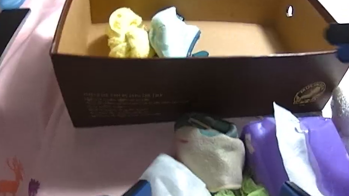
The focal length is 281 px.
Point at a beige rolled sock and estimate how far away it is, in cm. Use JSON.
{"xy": [210, 161], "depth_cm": 24.1}
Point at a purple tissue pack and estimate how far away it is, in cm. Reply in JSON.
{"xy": [302, 161], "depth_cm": 23.4}
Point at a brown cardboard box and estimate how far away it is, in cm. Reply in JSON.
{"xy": [189, 89], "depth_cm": 26.4}
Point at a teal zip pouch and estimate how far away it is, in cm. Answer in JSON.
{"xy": [172, 36], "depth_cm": 35.9}
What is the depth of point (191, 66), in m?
0.235
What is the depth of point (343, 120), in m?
0.300
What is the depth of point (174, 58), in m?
0.225
